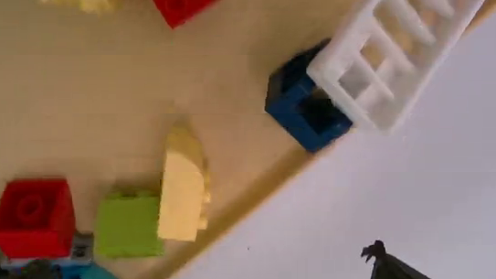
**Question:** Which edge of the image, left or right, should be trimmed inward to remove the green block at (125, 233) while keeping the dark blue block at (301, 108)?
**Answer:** left

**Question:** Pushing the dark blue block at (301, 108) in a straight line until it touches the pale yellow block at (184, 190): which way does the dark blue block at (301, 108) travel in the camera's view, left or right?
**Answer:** left

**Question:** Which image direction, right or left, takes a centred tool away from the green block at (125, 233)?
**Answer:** right

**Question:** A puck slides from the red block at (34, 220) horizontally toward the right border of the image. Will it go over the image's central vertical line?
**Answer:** yes

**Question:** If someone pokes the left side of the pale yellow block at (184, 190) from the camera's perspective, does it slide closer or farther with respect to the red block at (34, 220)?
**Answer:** farther

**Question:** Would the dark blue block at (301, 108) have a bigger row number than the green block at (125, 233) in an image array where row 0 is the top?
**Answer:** no

